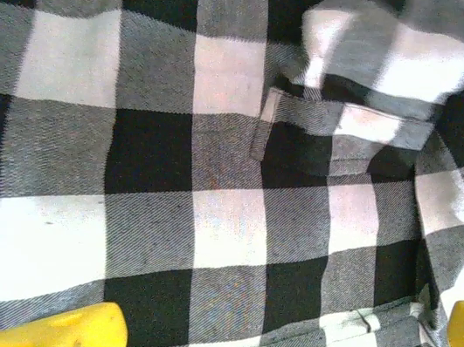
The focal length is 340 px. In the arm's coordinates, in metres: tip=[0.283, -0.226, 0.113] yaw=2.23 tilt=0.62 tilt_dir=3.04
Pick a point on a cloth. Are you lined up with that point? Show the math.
Cloth: at (284, 170)
Where the gripper would land if lowered straight down: (208, 259)
Gap right in the image ≈ 0.042 m
Gap up in the image ≈ 0.045 m
Image right, in the arm's axes = (cos(yaw), sin(yaw)) = (cos(2.23), sin(2.23)) = (-0.612, 0.790)
Image up, in the arm's axes = (-sin(yaw), cos(yaw)) = (-0.790, -0.612)
Move = gap right · image right + gap up · image up = 0.042 · (-0.612, 0.790) + 0.045 · (-0.790, -0.612) = (-0.061, 0.006) m
Goal = tip + move = (0.283, -0.226) + (-0.061, 0.006) = (0.222, -0.220) m
Distance to move = √((-0.061)² + 0.006²) = 0.061 m
Lined up (within 0.02 m)? 0.061 ≥ 0.02, so no
